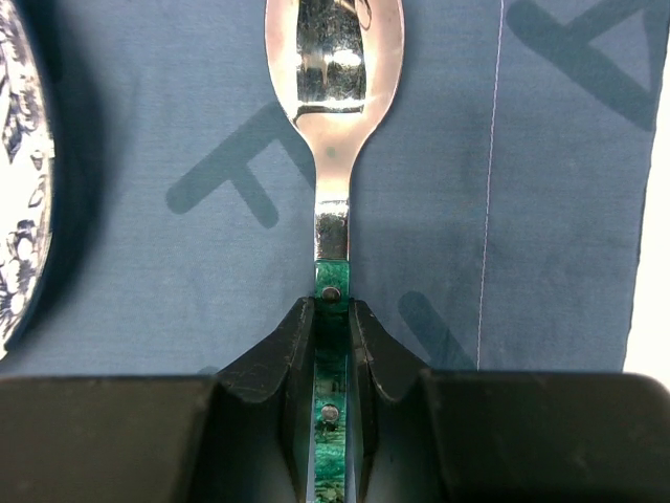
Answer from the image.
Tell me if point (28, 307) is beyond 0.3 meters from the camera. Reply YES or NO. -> NO
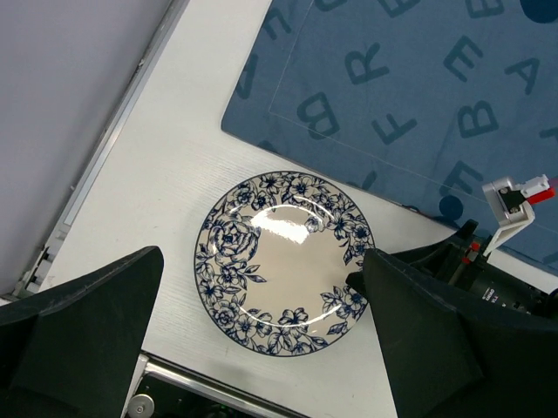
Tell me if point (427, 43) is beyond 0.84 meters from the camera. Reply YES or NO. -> NO
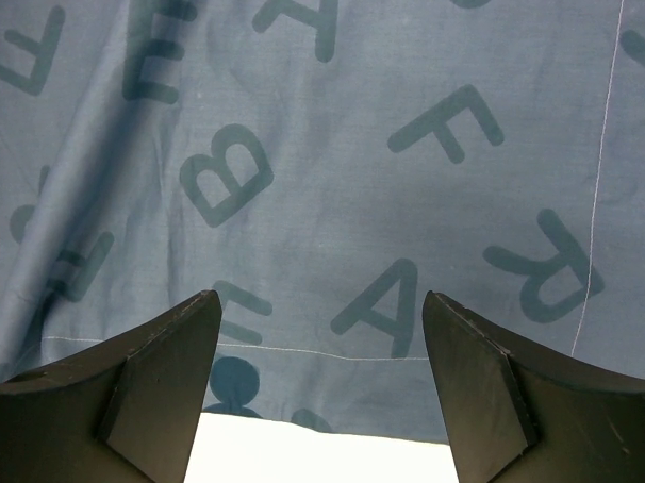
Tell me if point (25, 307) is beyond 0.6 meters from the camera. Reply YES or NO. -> NO
